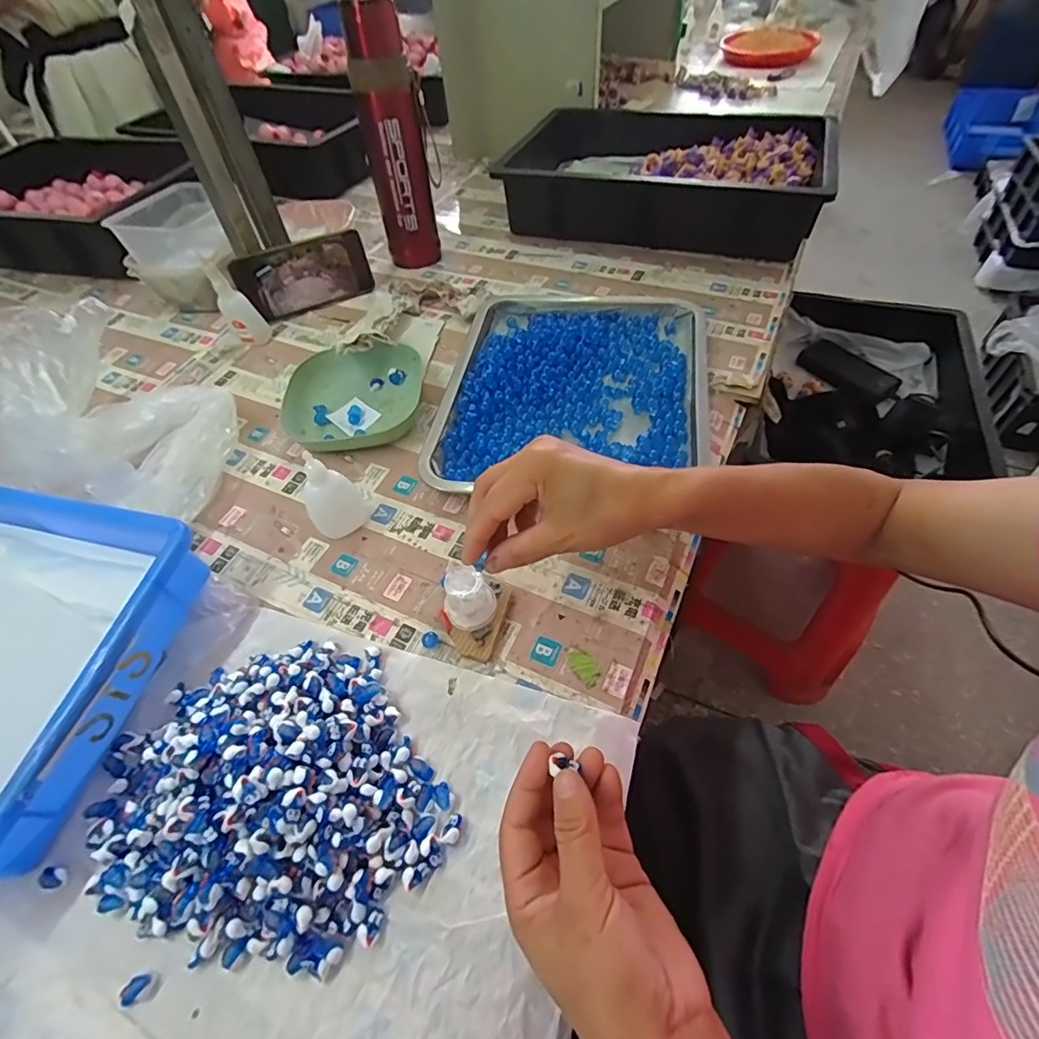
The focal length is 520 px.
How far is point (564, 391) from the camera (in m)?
0.527
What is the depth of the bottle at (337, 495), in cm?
44.3
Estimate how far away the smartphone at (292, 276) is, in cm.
66.8
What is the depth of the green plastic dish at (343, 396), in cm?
55.4
